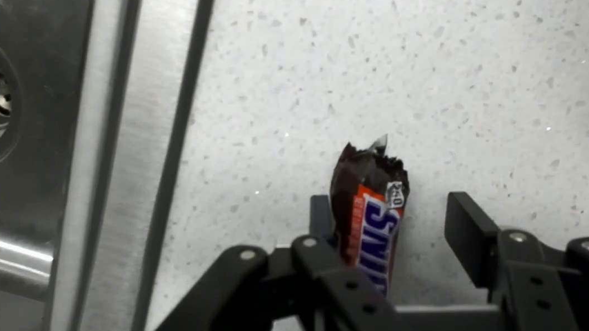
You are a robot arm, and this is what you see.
Q1. Camera-to-chocolate bar at (370, 218) range (m)? Roughly is fine.
A1. Approximately 0.16 m.

Q2. does the camera sit more than 0.081 m from point (300, 156)
(yes/no)
A2. Yes.

Q3. Which lies at the greater depth: point (390, 262) or point (270, 225)?
A3. Point (270, 225).

Q4. Checking: how far is point (207, 79) from my camera right now (m)? Roughly is fine.
A4. Approximately 0.19 m.

Q5. Tell me the distance between the camera and point (497, 170). In m, please. Roughly is fine.
A5. Approximately 0.18 m.

